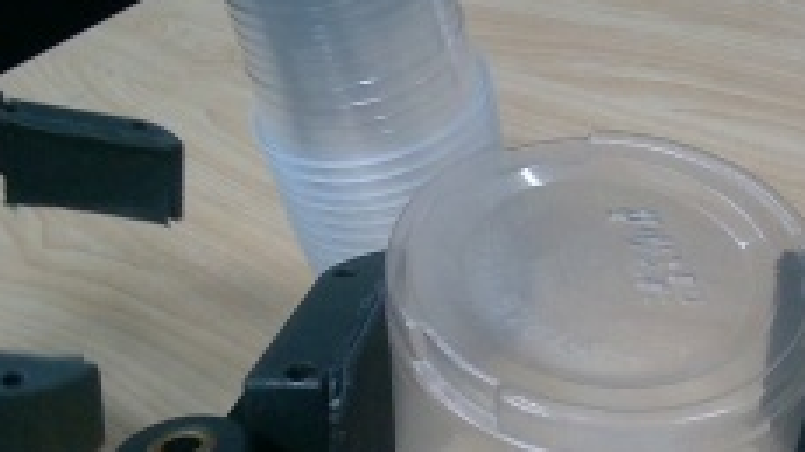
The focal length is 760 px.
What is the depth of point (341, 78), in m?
0.185
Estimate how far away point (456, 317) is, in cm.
8.6
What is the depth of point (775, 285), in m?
0.091
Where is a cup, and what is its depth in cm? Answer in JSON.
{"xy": [603, 264], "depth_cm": 9.4}
